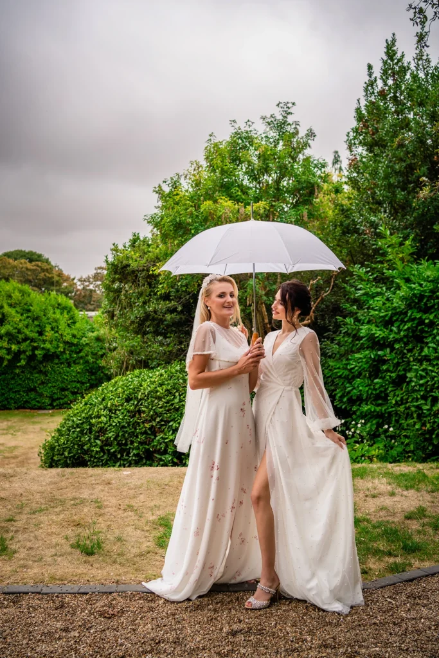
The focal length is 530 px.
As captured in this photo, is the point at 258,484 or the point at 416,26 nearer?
the point at 258,484

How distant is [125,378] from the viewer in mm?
8461

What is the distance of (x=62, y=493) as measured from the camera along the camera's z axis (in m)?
5.84

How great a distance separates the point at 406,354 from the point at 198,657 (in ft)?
17.0

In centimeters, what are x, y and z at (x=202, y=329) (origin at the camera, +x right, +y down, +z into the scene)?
(-11, 1, 334)

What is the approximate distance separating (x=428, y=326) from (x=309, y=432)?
4.15 m

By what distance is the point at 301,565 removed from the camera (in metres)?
3.17

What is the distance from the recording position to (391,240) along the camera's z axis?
26.4 feet

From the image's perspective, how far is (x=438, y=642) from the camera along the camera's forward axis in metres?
2.75

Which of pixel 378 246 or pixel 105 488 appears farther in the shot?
pixel 378 246

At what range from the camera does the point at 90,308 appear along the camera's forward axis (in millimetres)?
38531

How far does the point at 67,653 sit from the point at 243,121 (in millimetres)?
10237

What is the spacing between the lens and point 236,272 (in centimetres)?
418

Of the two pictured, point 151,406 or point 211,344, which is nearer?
point 211,344

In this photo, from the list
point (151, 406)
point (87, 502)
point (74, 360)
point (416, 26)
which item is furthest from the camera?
point (74, 360)

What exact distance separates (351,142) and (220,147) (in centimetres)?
284

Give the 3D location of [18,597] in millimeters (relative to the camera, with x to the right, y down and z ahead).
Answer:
(-1283, 1715, 3357)

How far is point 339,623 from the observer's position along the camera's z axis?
294 cm

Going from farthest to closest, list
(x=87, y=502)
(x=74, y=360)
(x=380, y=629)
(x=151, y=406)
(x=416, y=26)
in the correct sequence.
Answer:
(x=74, y=360)
(x=151, y=406)
(x=87, y=502)
(x=416, y=26)
(x=380, y=629)

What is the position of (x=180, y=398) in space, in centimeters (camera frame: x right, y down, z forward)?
(-55, 99, 755)

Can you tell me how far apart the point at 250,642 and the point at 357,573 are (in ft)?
2.79

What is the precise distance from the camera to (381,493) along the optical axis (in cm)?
545

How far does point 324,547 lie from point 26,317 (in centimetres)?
1281
